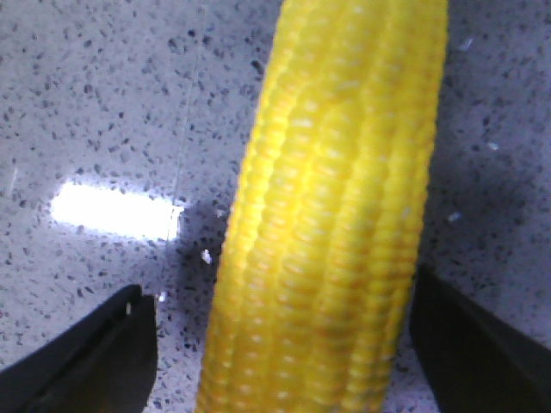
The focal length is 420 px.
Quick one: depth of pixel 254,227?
Roughly 9.7 centimeters.
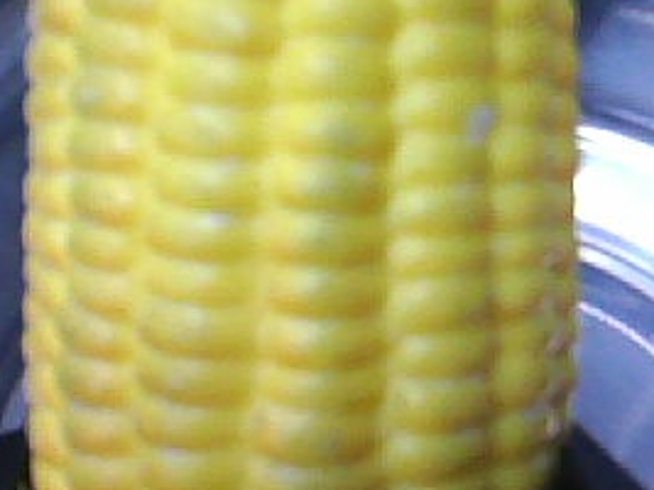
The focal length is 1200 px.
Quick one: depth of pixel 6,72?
Roughly 19.4 centimeters.
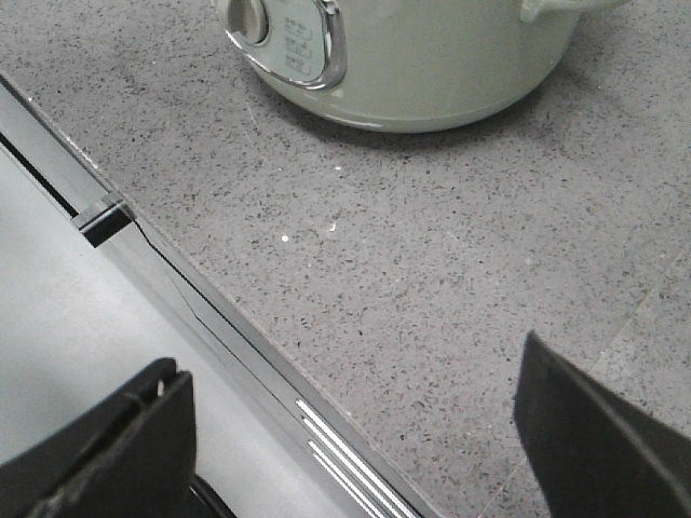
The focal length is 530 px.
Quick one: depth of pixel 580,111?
Roughly 37.7 centimeters.
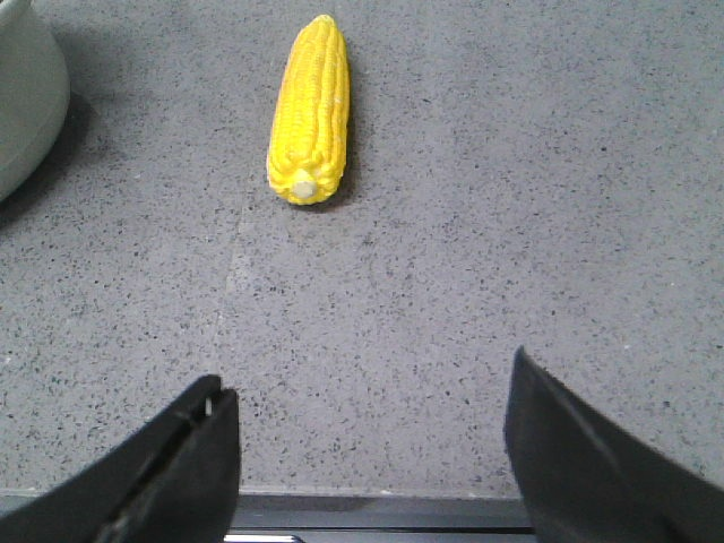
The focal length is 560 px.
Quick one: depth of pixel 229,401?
Roughly 10.9 centimeters.
